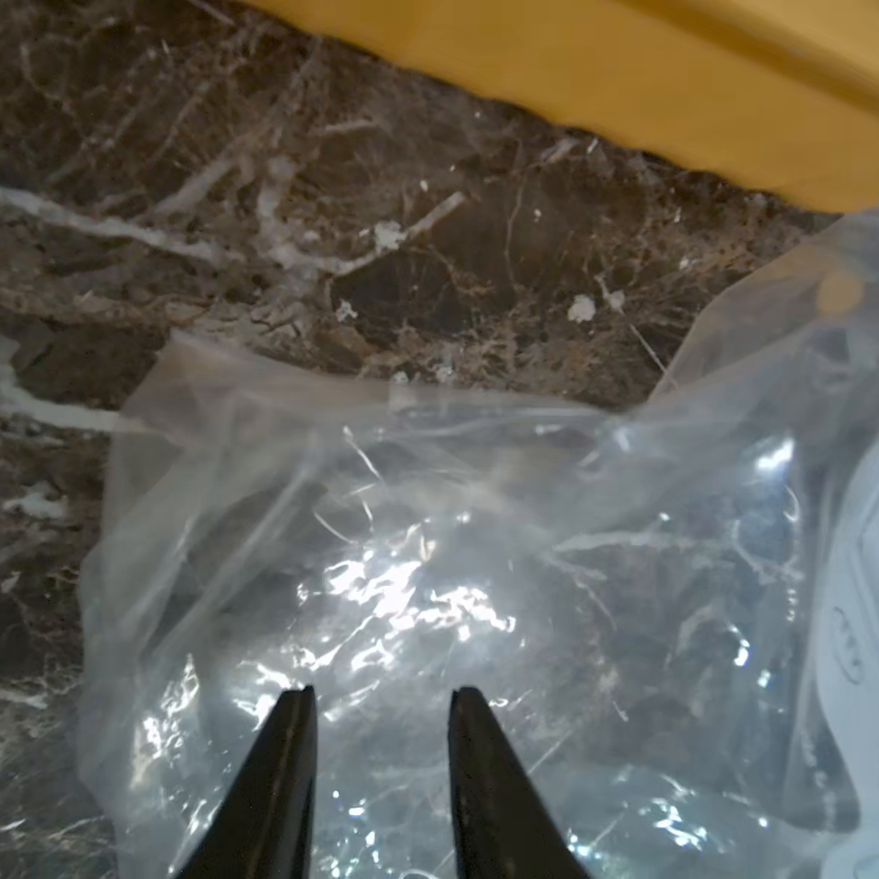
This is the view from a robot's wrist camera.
To bring the tool in line with the yellow tray @ <746, 91>, nudge it right.
The empty zipper bag @ <519, 571> is located 2.9 inches from the end effector's fingertips.
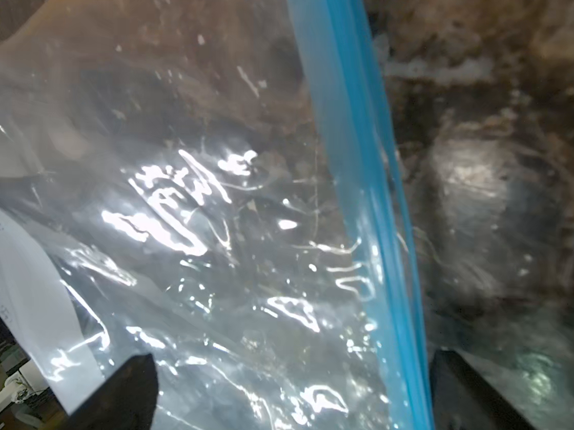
To bring the tool in line with the blue zip strip @ <344, 137>, nudge it right.
